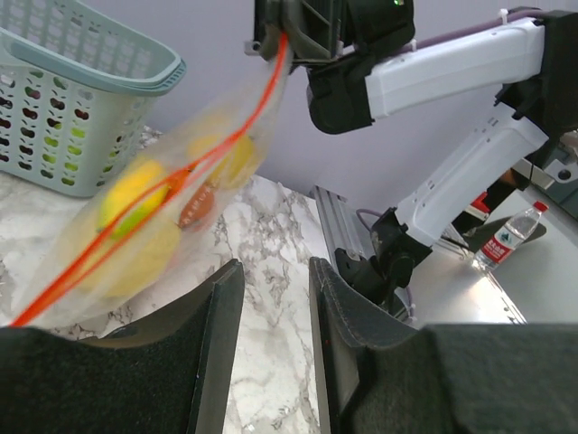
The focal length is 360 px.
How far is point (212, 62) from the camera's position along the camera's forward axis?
24.34 inches

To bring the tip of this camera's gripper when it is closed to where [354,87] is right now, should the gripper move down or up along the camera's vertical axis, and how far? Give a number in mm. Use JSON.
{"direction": "up", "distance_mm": 156}

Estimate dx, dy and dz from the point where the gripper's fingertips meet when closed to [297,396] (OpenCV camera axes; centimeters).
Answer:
(1.3, 17.0, 23.1)

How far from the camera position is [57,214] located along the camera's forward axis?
395 millimetres

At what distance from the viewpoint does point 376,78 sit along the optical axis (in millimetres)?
356

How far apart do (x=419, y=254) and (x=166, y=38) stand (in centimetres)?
53.4

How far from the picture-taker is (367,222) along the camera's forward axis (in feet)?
2.673

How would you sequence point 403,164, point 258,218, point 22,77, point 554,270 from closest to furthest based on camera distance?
1. point 22,77
2. point 258,218
3. point 403,164
4. point 554,270

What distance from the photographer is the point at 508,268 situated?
7.921 feet

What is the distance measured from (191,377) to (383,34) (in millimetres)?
355

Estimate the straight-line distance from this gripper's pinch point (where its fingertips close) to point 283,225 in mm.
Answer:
480

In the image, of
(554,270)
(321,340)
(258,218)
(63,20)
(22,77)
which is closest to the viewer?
(321,340)

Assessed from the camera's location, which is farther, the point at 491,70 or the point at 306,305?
the point at 306,305

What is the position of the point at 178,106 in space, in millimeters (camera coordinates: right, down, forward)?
(-212, -214, 654)

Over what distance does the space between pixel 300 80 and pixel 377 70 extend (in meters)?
0.328

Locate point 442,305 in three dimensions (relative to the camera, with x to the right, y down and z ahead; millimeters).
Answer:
(302, 167, 706)

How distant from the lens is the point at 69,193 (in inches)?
16.28

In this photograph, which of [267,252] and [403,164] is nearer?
[267,252]

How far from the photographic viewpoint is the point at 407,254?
49.0 centimetres

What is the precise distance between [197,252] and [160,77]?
0.215m

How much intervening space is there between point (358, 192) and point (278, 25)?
0.645 meters

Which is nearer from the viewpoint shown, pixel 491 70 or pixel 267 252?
pixel 491 70

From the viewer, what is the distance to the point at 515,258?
240.1 cm

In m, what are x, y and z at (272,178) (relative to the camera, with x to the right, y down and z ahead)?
(-0.044, -0.094, 0.775)

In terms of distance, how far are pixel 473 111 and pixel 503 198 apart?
989mm

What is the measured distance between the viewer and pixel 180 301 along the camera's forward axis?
0.096 metres

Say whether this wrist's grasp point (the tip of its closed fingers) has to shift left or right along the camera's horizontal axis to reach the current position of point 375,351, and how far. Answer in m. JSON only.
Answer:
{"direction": "right", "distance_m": 0.017}
